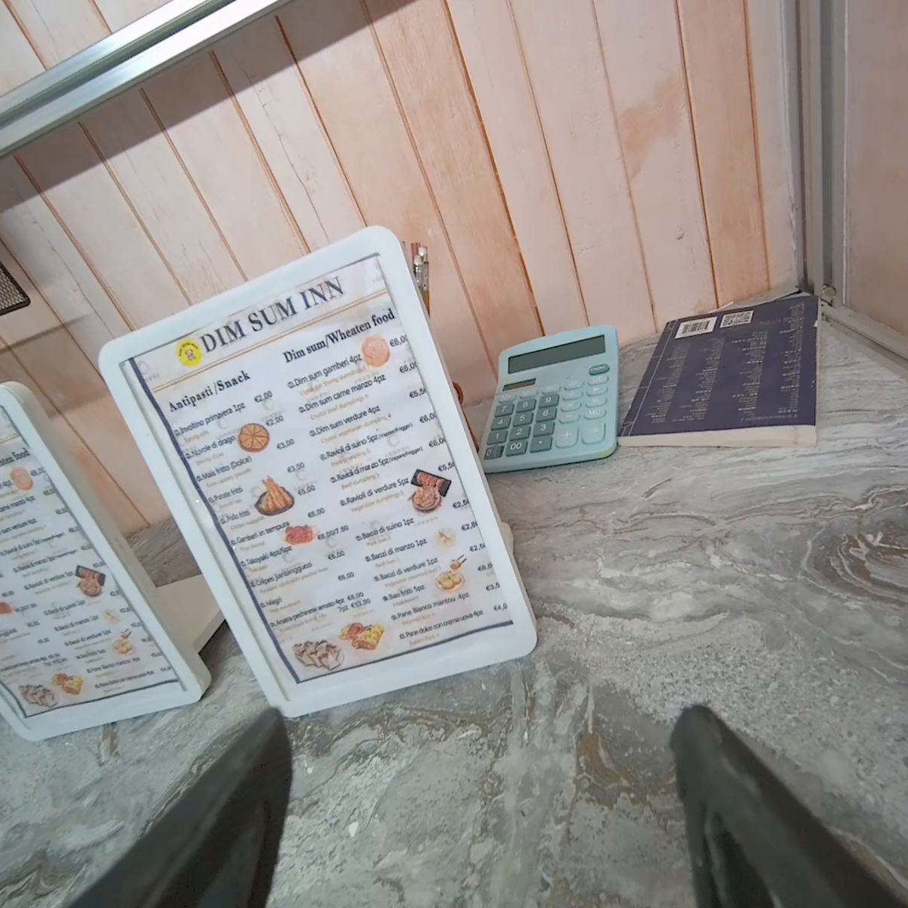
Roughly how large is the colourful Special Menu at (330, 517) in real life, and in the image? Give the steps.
True size ≈ 19.8 cm
Edges: (251, 308), (385, 659)
Size in the image = sqrt((385 - 251)^2 + (659 - 308)^2) = 376 px
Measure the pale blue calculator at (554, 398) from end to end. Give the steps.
True size ≈ 11.8 cm
Edges: (492, 405), (618, 391)
Size in the image = sqrt((618 - 492)^2 + (405 - 391)^2) = 127 px
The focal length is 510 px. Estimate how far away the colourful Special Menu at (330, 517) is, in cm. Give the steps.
Distance from the camera = focal length * true size / size in the image = 510 * 19.8 / 376 = 26.9 cm
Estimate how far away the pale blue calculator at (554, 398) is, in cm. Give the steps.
Distance from the camera = focal length * true size / size in the image = 510 * 11.8 / 127 = 47.4 cm
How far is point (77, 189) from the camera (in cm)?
50.1
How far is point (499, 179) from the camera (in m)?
0.50
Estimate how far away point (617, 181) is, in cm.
50.0
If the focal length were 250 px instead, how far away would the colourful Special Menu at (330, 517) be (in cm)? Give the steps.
Distance from the camera = focal length * true size / size in the image = 250 * 19.8 / 376 = 13.2 cm
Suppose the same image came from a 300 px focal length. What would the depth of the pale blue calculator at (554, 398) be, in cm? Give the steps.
Distance from the camera = focal length * true size / size in the image = 300 * 11.8 / 127 = 27.9 cm
